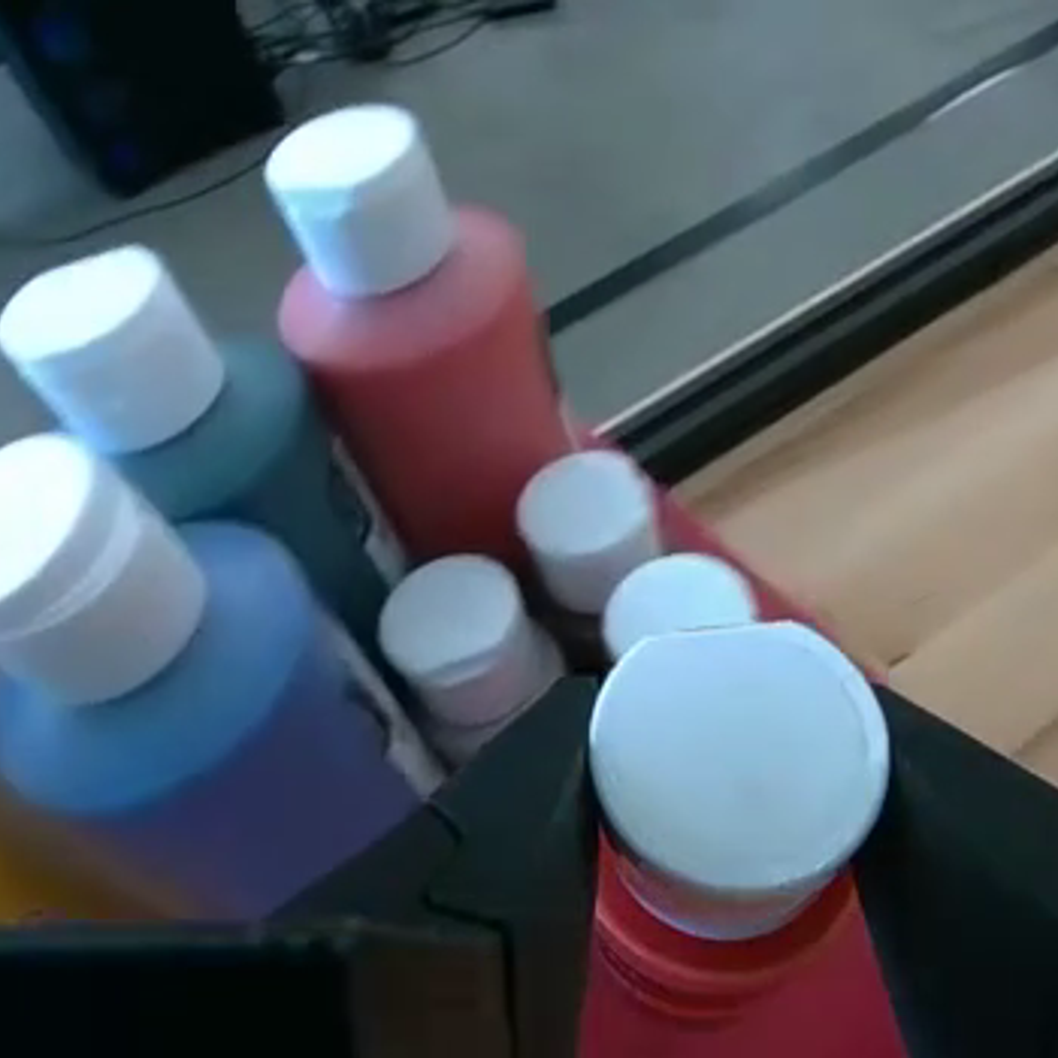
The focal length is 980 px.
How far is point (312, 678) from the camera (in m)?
0.149
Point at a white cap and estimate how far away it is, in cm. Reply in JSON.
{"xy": [110, 349], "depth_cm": 15.1}
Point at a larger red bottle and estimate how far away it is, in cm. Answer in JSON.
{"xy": [412, 321], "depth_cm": 17.9}
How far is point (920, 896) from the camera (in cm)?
8.2
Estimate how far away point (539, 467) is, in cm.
20.8
